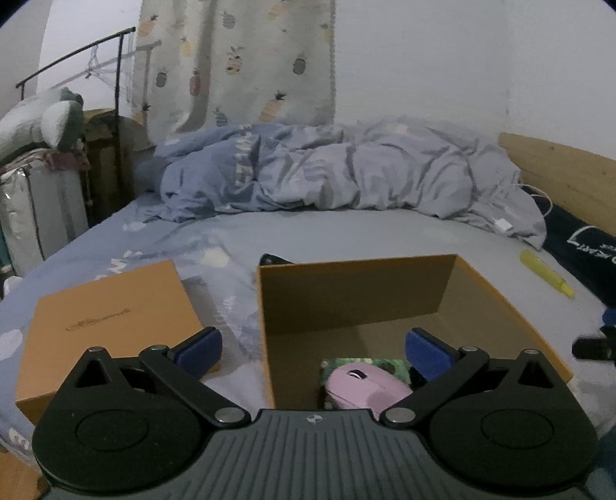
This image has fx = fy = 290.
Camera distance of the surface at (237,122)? 112.1cm or so.
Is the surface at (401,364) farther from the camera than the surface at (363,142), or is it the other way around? That would be the surface at (363,142).
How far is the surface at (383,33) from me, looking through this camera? Around 94.8cm.
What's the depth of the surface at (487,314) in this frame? It's roughly 28.9cm from the lens.
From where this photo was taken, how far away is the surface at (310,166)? Its depth is about 79.5cm.
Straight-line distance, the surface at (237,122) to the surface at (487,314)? 120.9cm
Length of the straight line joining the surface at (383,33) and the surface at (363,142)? roughly 57.9cm
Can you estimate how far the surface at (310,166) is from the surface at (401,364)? Around 66.6cm.
